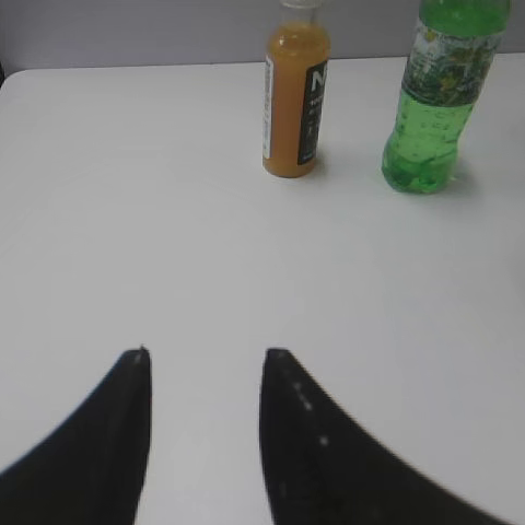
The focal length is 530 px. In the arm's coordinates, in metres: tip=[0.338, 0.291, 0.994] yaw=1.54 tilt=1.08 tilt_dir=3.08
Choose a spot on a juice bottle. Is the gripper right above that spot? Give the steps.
Juice bottle: pixel (299, 46)
Where the gripper would land: below the picture
Gap right in the picture ≈ 0.083 m
Gap up in the picture ≈ 0.337 m
Picture right, in the arm's axes = (cos(yaw), sin(yaw)) = (cos(1.54), sin(1.54)) = (0.031, 1.000)
Picture up, in the arm's axes = (-sin(yaw), cos(yaw)) = (-1.000, 0.031)
Move = gap right × picture right + gap up × picture up = 0.083 × (0.031, 1.000) + 0.337 × (-1.000, 0.031) = (-0.334, 0.093) m
New position = tip + move = (0.338, 0.291) + (-0.334, 0.093) = (0.004, 0.384) m
Distance to move = √((-0.334)² + 0.093²) = 0.347 m
Lined up (within 0.02 m)? 0.347 ≥ 0.02, so no
